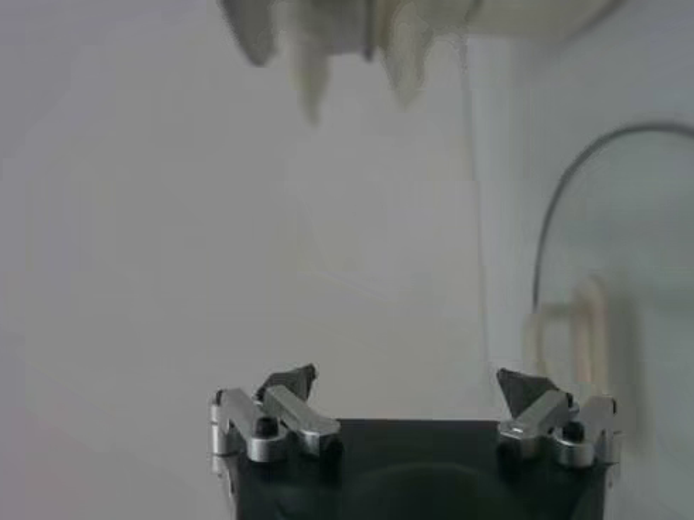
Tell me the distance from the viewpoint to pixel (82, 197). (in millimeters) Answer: about 577 mm
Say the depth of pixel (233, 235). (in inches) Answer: about 22.6 in
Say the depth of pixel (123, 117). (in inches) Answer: about 22.4 in
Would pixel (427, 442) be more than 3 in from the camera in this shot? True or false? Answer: true
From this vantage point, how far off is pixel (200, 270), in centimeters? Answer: about 57.9 cm
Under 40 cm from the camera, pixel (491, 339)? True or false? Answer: false
